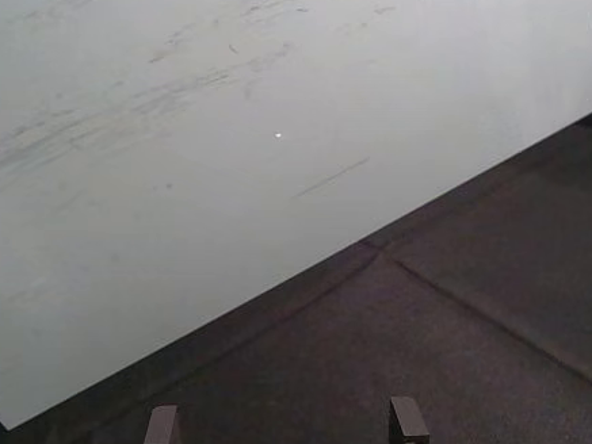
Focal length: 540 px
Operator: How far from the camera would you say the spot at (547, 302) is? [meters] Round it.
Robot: It's roughly 0.39 m from the lens.
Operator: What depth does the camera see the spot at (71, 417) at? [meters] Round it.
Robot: 0.52 m from the camera.
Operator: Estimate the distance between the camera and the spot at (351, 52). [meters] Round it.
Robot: Its depth is about 0.68 m.
